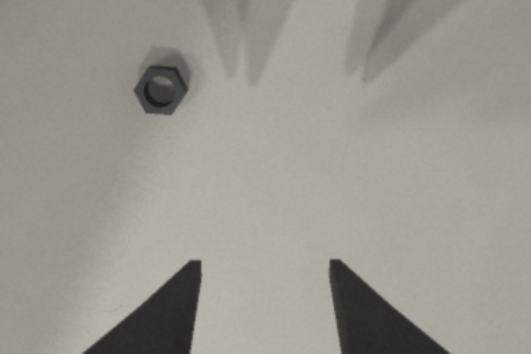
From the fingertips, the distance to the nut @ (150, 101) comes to 62 millimetres.
